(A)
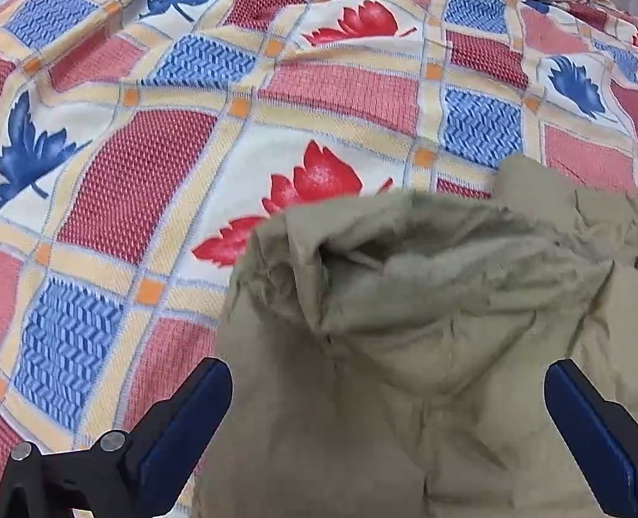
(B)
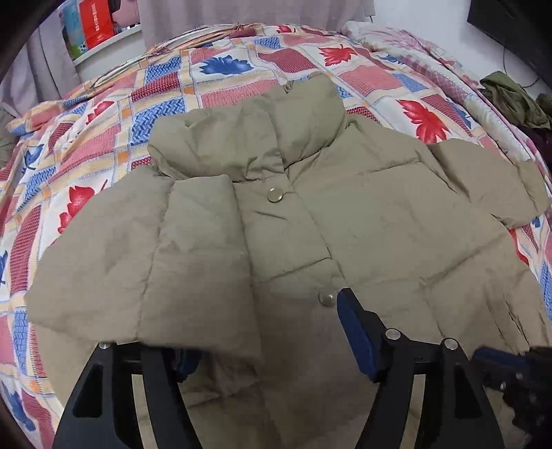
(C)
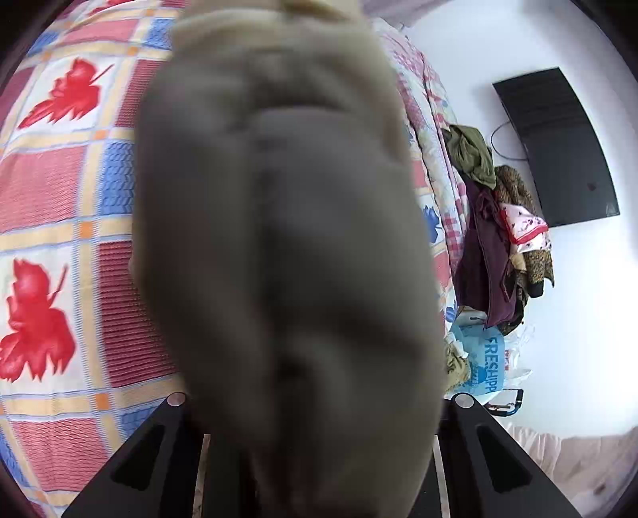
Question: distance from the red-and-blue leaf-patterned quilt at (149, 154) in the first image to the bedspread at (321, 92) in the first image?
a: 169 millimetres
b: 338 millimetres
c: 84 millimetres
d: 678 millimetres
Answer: a

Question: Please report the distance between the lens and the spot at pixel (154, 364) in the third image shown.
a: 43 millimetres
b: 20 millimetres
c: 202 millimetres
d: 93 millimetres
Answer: c

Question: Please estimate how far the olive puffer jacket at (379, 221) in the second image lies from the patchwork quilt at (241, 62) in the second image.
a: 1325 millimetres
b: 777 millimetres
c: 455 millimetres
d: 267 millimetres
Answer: c

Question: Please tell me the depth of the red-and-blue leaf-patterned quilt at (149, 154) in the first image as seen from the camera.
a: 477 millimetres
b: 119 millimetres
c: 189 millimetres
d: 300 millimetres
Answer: d

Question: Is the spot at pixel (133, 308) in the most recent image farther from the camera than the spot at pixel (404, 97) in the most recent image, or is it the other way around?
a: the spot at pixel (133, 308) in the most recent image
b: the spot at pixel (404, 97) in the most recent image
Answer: b

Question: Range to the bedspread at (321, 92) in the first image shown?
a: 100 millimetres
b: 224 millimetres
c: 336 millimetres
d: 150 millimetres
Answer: c

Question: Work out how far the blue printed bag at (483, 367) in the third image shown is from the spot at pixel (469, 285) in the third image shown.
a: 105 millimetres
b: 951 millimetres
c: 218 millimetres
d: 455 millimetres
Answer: d

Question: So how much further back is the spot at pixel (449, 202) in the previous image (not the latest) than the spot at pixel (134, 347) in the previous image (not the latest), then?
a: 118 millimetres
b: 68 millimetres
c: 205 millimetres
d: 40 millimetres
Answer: a

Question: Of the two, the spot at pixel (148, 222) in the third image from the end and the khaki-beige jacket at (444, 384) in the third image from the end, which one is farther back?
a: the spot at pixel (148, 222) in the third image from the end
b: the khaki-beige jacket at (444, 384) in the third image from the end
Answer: a

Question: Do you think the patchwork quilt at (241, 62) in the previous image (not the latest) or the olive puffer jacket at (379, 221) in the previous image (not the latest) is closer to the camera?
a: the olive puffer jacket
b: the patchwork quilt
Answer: a

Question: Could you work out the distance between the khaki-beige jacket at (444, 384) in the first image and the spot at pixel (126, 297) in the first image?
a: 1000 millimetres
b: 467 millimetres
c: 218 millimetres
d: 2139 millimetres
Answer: c

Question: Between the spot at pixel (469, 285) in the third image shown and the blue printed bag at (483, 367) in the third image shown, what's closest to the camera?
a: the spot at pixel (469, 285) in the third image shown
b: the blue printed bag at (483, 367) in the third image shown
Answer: a

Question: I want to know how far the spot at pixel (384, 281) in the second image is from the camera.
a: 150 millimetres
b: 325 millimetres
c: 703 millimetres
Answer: a

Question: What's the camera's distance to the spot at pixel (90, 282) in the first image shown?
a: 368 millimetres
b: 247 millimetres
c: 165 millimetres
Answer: b

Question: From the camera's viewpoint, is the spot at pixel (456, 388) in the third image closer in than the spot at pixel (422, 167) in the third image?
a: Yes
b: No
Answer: b

